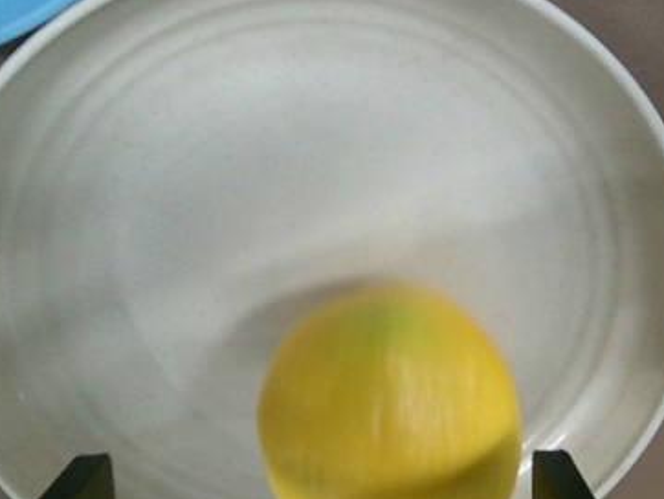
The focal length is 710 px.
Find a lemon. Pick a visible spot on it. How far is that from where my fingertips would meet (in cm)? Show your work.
Where the fingertips would meet: pixel (326, 461), depth ≈ 16.4 cm
Lemon: pixel (387, 400), depth ≈ 17.7 cm
Forward = object depth − fingertip depth = 17.7 − 16.4 = 1.3 cm
Right of the fingertips ≈ 1.4 cm
Down from the fingertips ≈ -1.0 cm
Straight-line distance = √(forward² + right² + down²) = √(1.3² + 1.4² + (-1.0)²) = 2.2 cm
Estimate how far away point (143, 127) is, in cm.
17.9
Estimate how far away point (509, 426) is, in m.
0.192
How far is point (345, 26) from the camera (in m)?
0.172
